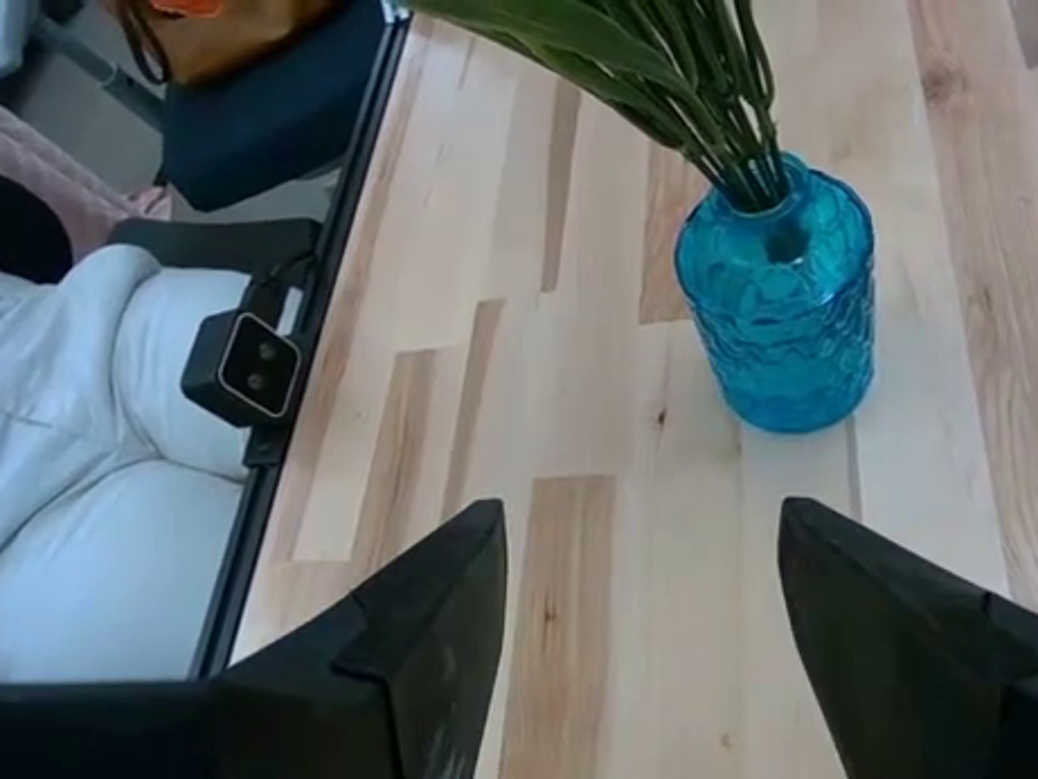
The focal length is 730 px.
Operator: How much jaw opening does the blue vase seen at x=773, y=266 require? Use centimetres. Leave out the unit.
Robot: 5.7
